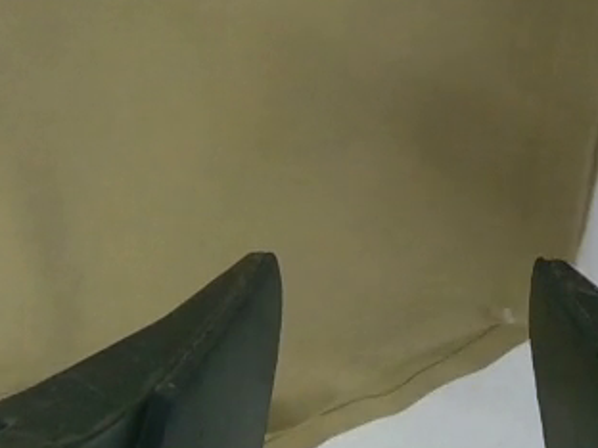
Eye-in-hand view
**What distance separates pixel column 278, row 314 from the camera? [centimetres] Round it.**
Around 15 centimetres.

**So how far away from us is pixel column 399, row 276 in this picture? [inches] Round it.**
Around 9 inches.

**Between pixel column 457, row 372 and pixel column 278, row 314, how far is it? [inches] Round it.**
Around 5 inches.

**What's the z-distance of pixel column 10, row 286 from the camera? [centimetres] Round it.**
Around 22 centimetres.

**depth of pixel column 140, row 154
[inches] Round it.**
Around 8 inches.

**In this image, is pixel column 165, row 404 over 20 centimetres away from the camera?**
No.

